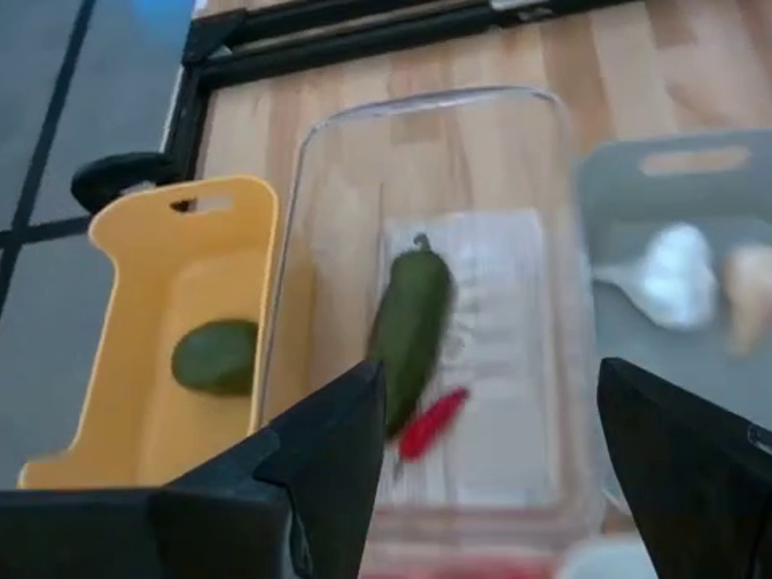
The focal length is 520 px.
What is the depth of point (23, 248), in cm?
167.4
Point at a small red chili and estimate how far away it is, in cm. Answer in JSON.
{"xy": [431, 423], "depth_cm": 31.9}
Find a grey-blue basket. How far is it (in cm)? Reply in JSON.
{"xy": [727, 306], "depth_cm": 31.2}
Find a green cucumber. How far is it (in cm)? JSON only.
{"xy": [407, 330], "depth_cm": 32.1}
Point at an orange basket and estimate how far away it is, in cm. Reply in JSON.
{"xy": [166, 322], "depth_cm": 39.2}
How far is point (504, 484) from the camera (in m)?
0.30
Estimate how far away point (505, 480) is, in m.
0.31
